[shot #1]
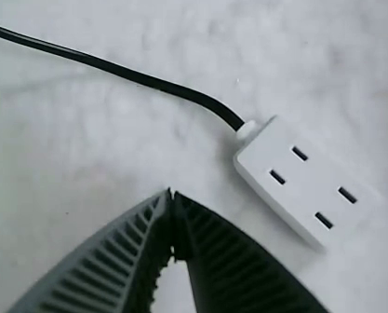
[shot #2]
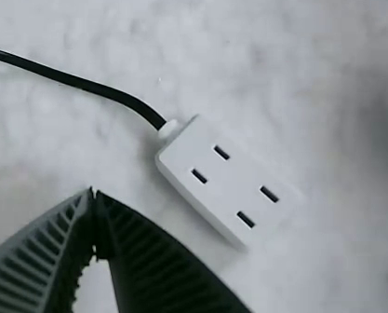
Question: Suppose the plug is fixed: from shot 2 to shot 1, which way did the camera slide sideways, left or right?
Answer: left

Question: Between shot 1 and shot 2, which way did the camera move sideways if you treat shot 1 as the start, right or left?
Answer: right

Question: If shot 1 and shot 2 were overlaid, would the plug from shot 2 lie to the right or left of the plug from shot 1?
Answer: left

